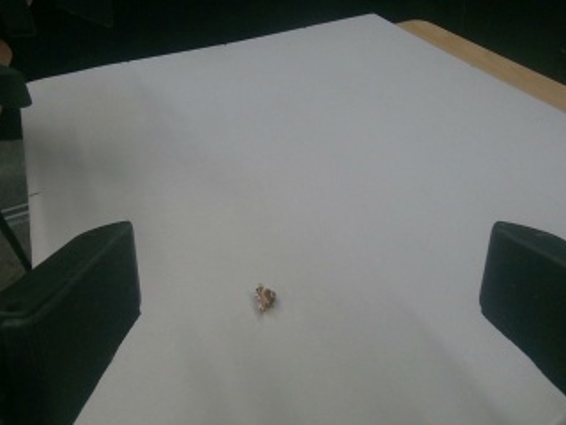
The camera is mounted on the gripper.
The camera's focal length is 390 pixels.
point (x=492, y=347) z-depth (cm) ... 22.3
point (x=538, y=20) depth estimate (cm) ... 167.0
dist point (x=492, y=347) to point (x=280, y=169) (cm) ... 20.0
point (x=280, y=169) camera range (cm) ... 33.3
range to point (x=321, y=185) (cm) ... 32.0
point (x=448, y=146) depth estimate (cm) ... 36.0
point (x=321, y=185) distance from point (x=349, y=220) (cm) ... 4.4
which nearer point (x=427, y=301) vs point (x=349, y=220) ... point (x=427, y=301)
